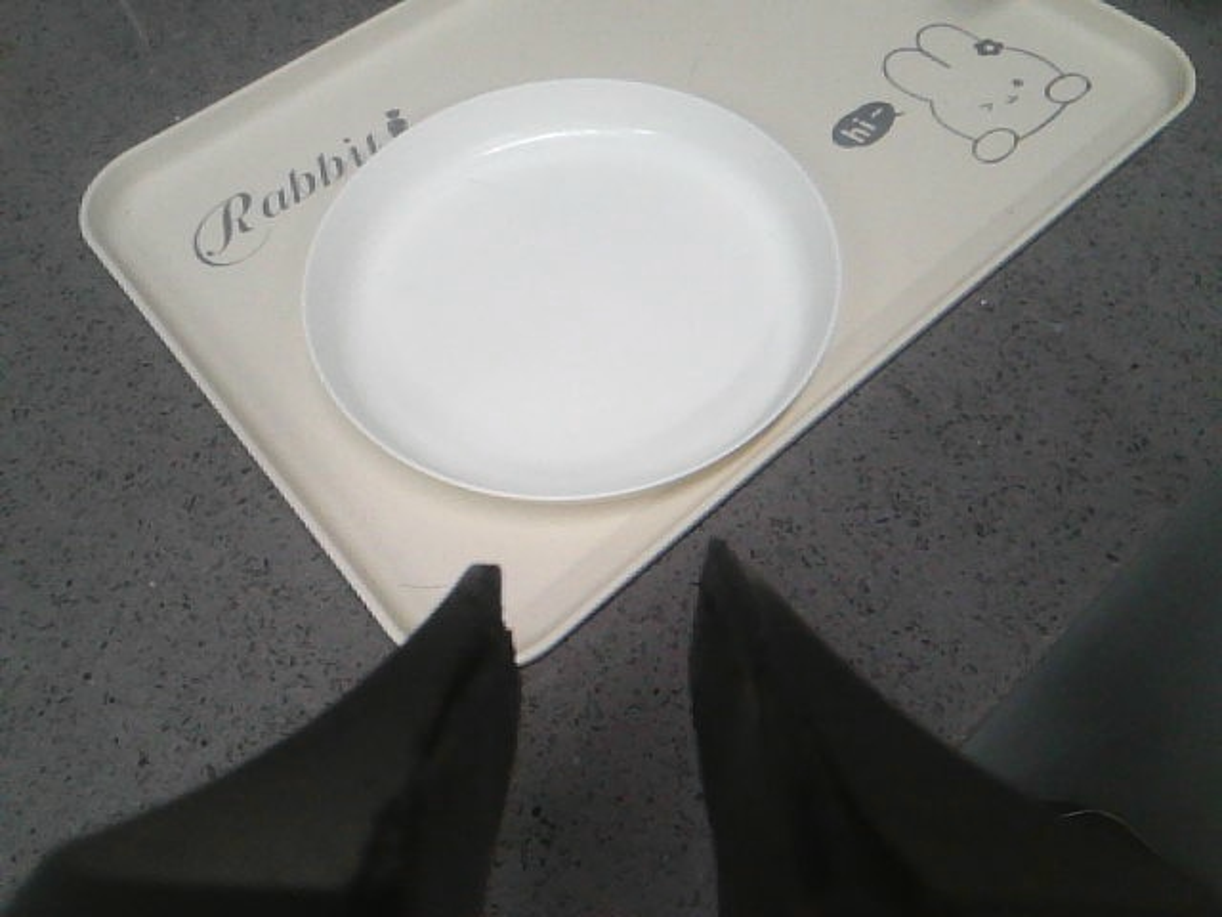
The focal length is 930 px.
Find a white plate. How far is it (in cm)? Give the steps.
Location: (575, 285)
Edges: (304, 290), (837, 290)
Size in the image = 837 − 304 = 533 px
Actual size ≈ 18.2 cm
Distance = focal length × actual size ÷ size in the image = 930 × 18.2 ÷ 533 = 31.8 cm
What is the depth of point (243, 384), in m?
0.33
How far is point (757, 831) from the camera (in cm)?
9.3
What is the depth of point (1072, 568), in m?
0.28
